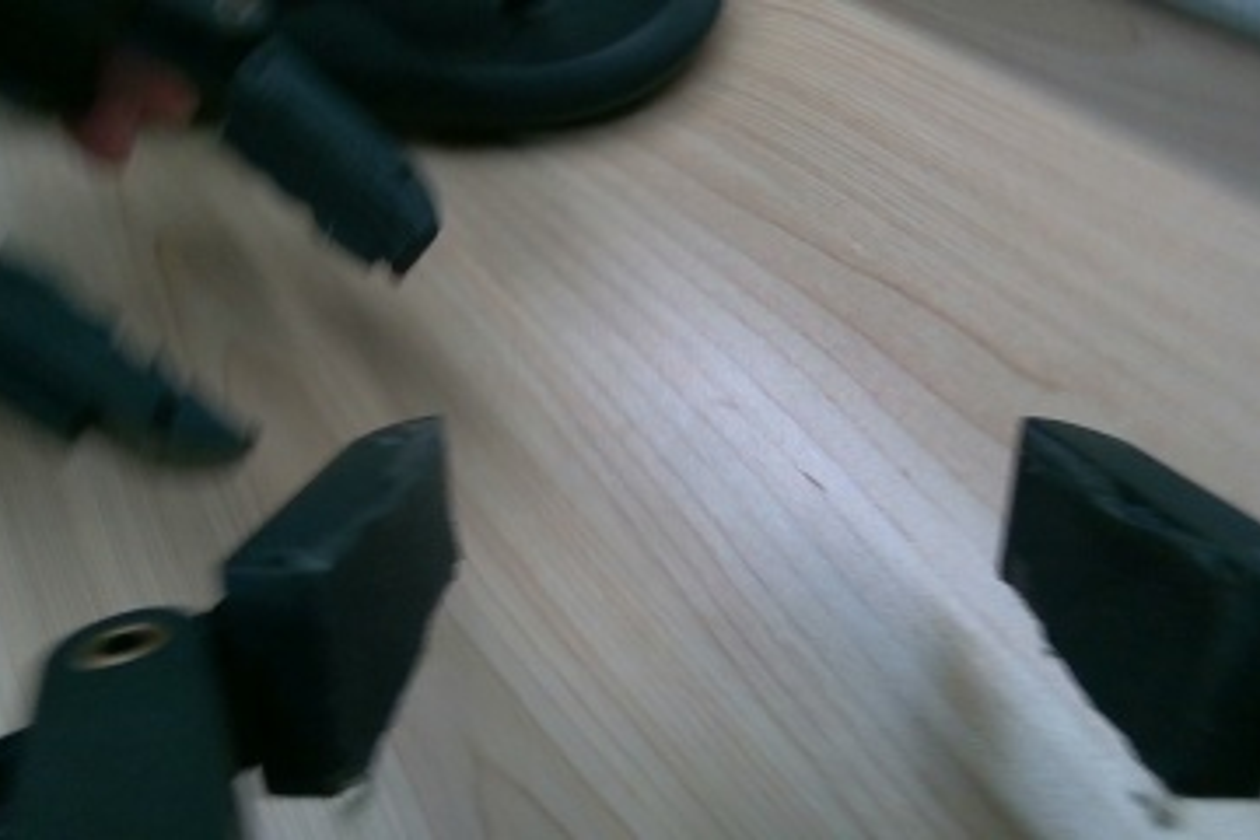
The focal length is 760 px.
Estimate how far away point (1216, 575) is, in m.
0.062
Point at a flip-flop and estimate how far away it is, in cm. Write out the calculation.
Position in the image: (453, 64)
Edges: (316, 66), (684, 66)
Size in pixels = 684 - 316 = 368 px
Physical size: about 10.5 cm
Depth = focal length * physical size / size in pixels = 760 * 10.5 / 368 = 21.7 cm
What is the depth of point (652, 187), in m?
0.195
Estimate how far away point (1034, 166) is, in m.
0.175
